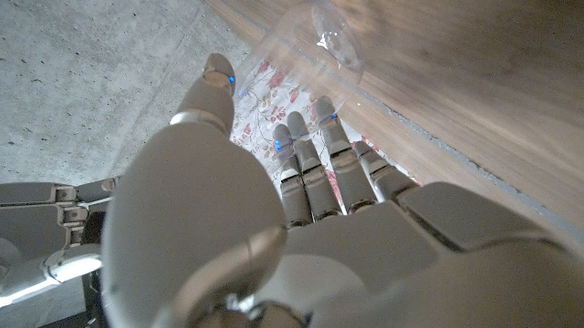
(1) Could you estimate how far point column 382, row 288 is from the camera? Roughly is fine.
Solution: Estimated at 5 cm.
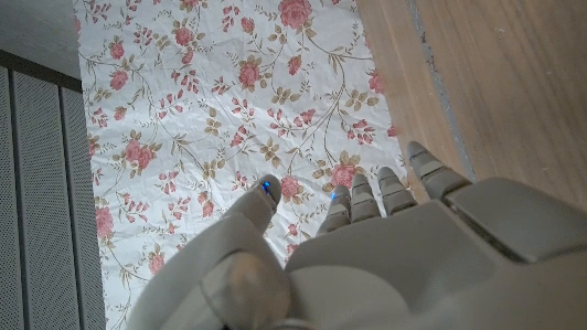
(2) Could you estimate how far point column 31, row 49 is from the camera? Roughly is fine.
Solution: Estimated at 130 cm.
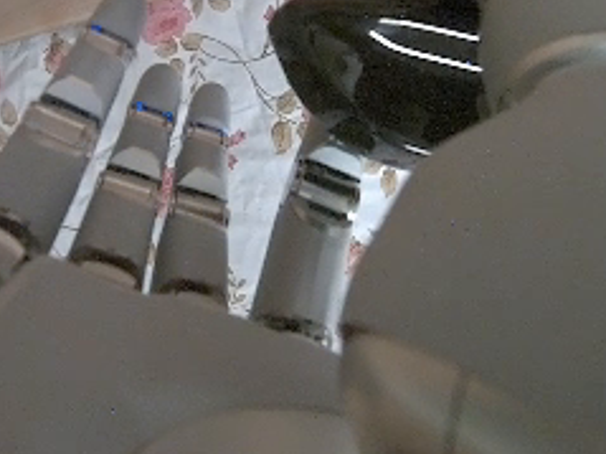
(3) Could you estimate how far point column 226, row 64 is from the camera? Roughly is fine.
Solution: Estimated at 54 cm.
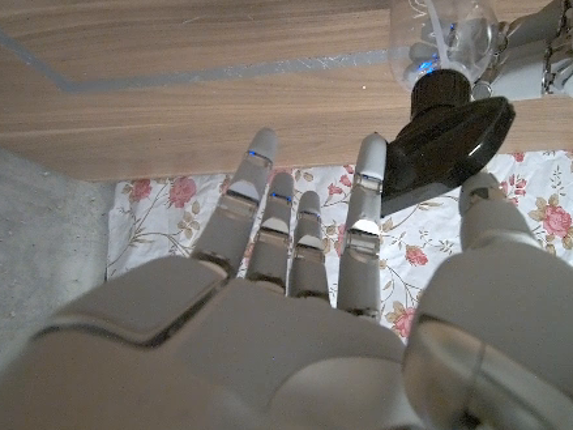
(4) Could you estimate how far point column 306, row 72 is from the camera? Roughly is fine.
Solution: Estimated at 36 cm.
